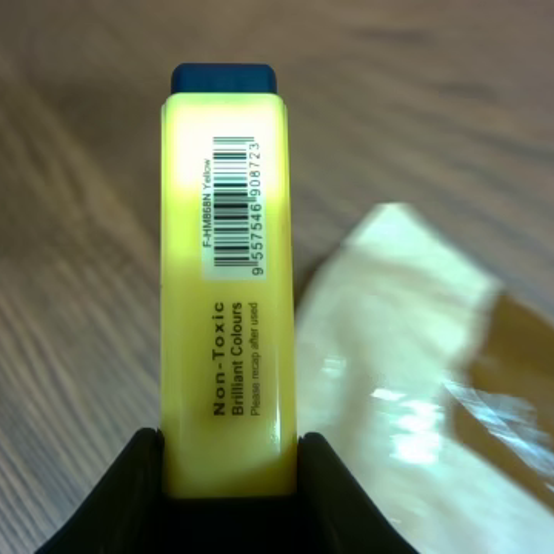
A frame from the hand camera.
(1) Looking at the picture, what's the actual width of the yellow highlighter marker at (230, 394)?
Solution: approx. 0.9 inches
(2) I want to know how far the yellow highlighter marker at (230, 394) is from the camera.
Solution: approx. 3.3 inches
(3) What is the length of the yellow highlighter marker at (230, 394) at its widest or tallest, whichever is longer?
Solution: approx. 3.1 inches
